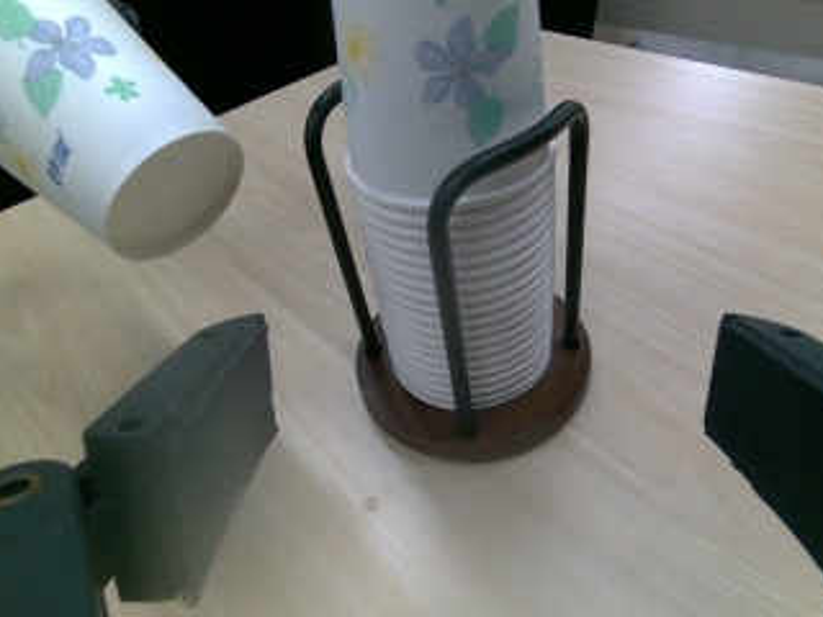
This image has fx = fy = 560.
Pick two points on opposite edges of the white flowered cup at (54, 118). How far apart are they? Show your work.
Physical span: about 5.8 cm
Opposite edges: (3, 166), (141, 38)
Apparent span = sqrt((141 - 3)^2 + (166 - 38)^2) = 188 px
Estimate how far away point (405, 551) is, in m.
0.20
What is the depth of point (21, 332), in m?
0.32
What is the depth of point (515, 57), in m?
0.15
